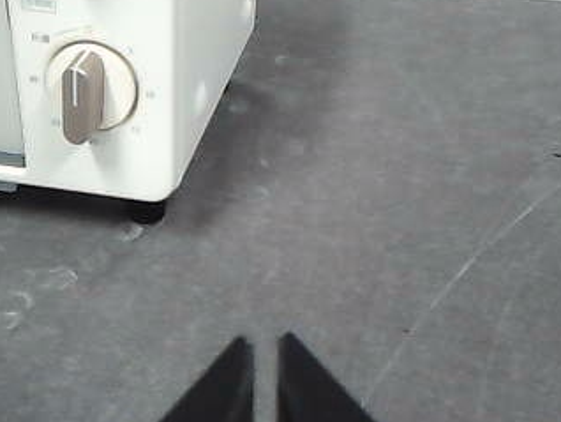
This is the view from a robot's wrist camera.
Find the depth of the surface at (x=18, y=67).
A: 0.456 meters
B: 0.985 meters
C: 0.670 meters
D: 0.310 meters
Answer: D
Tell me how far into the scene the surface at (x=540, y=46) sits, measured from the camera.
A: 0.604 meters
B: 0.412 meters
Answer: A
From this vantage point, how far off is the surface at (x=283, y=419)?
A: 0.108 meters
B: 0.065 meters
Answer: A
Is the surface at (x=427, y=350) or is the surface at (x=334, y=401) the farther one from the camera?
A: the surface at (x=334, y=401)
B: the surface at (x=427, y=350)
Answer: B
What's the 3D distance the surface at (x=320, y=380) to the surface at (x=334, y=401)?
Answer: 0.007 meters.
Check: the surface at (x=546, y=271) nearer than 0.2 meters to camera?
A: Yes
B: No
Answer: B
Calculate the distance from the surface at (x=427, y=350) to the surface at (x=283, y=419).
A: 0.220 meters
B: 0.154 meters
C: 0.108 meters
Answer: A
Estimate the real-world distance between the surface at (x=546, y=271) and the surface at (x=540, y=46).
A: 0.435 meters
B: 0.193 meters
C: 0.129 meters
D: 0.290 meters
Answer: D
